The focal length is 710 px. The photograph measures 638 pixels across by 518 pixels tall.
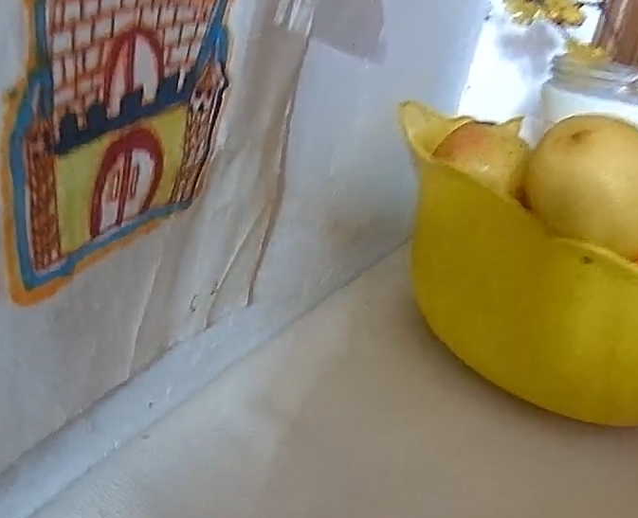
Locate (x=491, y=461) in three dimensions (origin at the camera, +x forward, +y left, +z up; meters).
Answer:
(0.267, -0.069, -0.080)

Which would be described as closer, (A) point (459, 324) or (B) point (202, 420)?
(B) point (202, 420)

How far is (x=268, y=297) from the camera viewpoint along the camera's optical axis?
11.70 inches

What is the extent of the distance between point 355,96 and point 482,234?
0.083 metres

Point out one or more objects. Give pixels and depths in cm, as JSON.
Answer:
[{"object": "yellow bowl", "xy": [574, 325], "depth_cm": 26.1}]

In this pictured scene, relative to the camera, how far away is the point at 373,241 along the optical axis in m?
0.386

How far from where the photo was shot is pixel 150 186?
0.192 meters

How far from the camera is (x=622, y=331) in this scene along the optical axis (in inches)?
9.96

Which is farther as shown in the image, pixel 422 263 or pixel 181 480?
pixel 422 263

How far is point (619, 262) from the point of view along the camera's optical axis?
23.1 cm

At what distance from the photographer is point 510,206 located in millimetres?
252

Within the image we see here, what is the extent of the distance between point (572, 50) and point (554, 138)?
94mm

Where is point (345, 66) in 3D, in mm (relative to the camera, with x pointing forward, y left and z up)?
(283, -10, 80)

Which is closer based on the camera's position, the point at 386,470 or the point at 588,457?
the point at 386,470

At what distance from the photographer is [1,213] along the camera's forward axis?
146mm

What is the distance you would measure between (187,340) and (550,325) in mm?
140

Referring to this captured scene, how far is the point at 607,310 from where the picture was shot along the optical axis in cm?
24.9

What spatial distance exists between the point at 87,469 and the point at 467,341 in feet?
0.559
